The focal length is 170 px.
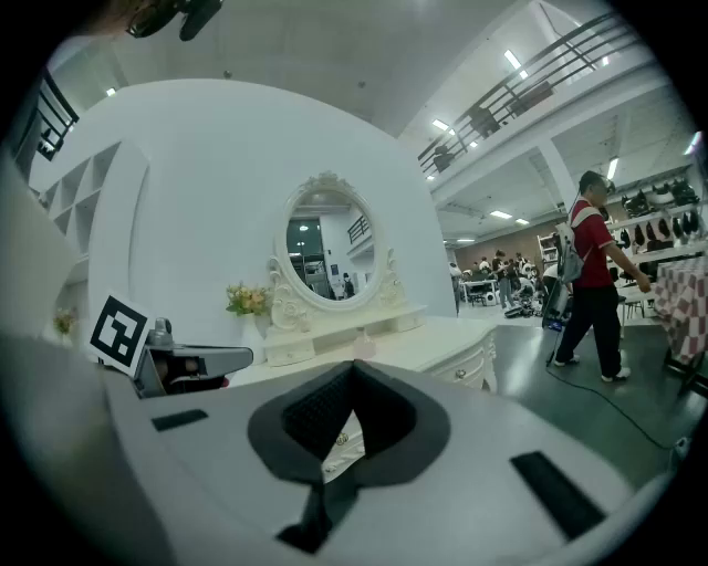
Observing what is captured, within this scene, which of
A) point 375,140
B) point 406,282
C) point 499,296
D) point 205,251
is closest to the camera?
point 205,251

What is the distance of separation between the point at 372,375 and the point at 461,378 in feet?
1.824

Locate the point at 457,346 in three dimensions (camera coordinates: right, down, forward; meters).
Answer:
(0.314, 0.201, 0.444)

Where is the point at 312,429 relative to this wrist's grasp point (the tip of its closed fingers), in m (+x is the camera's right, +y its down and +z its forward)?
(-0.014, 0.021, -0.041)

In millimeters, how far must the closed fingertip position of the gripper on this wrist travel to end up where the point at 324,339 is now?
585

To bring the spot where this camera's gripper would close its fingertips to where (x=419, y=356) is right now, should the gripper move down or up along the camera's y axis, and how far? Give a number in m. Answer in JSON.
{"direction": "down", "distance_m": 0.169}

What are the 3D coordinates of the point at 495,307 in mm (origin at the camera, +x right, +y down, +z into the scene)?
(3671, 705, 3589)

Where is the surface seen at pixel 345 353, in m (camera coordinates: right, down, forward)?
(-0.033, 0.267, 0.587)

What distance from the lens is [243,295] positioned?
21.27 inches

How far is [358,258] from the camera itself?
0.863 meters

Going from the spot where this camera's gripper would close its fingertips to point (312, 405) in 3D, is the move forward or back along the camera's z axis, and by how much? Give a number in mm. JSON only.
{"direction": "back", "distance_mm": 39}

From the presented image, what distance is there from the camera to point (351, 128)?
935 millimetres

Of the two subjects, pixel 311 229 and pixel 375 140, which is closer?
pixel 311 229

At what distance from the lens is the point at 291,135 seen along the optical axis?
75.8 centimetres

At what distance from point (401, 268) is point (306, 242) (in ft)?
1.677

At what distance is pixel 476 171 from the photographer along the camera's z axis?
6.641 ft

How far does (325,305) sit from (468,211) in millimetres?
4561

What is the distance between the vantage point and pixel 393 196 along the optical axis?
3.160ft

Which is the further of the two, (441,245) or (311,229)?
(441,245)

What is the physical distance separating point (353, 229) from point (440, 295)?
694 millimetres

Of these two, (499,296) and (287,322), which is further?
(499,296)

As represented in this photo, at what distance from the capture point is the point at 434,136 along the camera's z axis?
2.721 meters

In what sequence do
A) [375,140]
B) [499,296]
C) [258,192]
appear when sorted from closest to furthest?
[258,192]
[375,140]
[499,296]

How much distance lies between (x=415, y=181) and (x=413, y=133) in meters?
2.946

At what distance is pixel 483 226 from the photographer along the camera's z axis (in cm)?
402.0

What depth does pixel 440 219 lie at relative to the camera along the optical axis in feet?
12.446

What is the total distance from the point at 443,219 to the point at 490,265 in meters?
1.973
